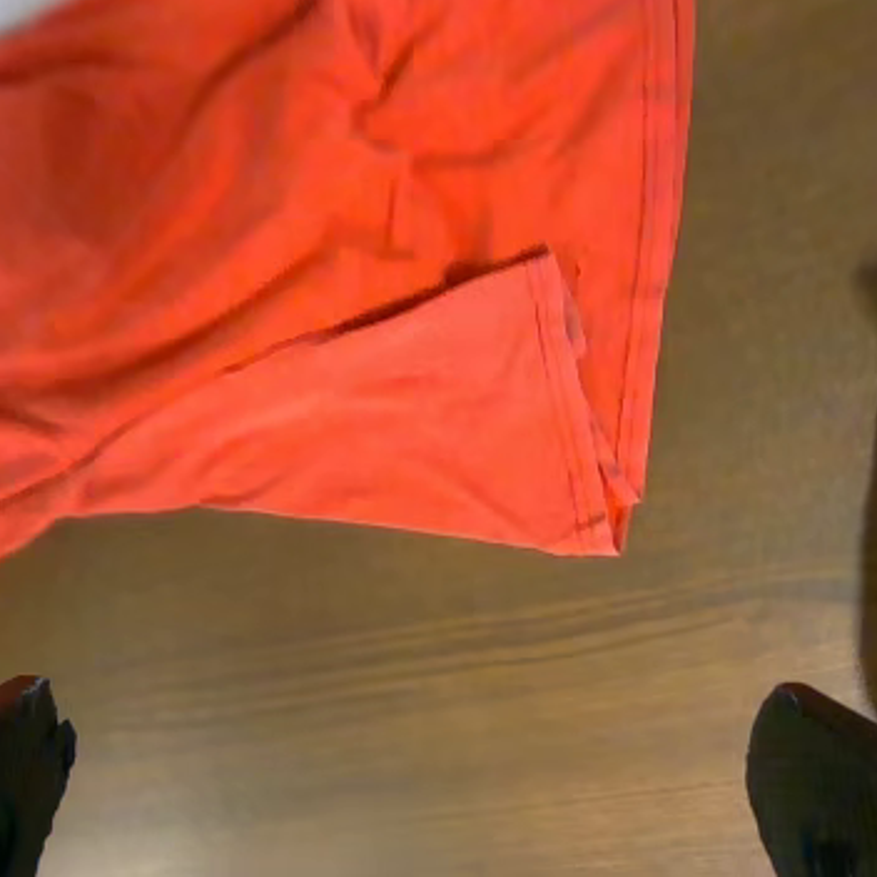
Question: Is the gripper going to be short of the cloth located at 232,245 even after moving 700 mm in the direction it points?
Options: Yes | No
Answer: No

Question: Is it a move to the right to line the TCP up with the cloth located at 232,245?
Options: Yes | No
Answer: No

